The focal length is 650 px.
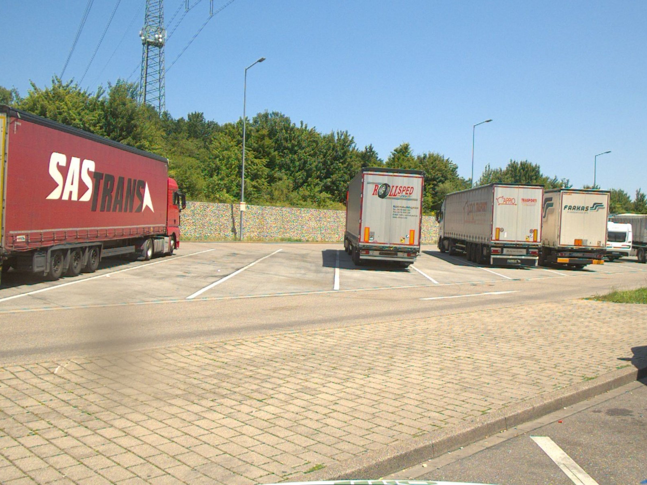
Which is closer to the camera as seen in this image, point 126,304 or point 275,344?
point 275,344

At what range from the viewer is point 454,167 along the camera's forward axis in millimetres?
73154

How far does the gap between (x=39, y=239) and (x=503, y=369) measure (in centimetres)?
1328

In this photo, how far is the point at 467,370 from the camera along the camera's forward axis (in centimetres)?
698

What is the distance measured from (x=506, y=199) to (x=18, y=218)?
22.8 metres

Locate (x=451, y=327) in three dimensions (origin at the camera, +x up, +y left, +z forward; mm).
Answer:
(-1255, -1967, 9963)

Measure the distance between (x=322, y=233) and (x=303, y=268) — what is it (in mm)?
29099

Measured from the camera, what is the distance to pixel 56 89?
43577 millimetres

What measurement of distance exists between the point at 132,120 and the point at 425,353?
41.9 metres

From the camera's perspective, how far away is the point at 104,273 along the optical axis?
67.2 feet

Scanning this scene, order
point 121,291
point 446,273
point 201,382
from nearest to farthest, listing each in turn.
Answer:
point 201,382 < point 121,291 < point 446,273

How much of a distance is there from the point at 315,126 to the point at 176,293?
44230mm

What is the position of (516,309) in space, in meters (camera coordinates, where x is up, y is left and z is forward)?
(-1.26, -3.81, 12.73)

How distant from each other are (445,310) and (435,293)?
446 centimetres

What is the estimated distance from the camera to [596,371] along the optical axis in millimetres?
7169

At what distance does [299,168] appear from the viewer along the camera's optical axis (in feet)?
191

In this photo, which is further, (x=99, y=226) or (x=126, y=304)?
(x=99, y=226)

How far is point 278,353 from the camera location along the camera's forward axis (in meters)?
7.65

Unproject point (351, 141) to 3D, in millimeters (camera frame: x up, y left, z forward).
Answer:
(9177, -2702, 62179)

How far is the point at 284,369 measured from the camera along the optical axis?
22.4 feet

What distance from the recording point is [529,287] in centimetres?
2071

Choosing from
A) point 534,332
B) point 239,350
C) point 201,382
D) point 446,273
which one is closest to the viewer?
point 201,382

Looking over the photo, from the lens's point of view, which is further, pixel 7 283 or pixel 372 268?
pixel 372 268
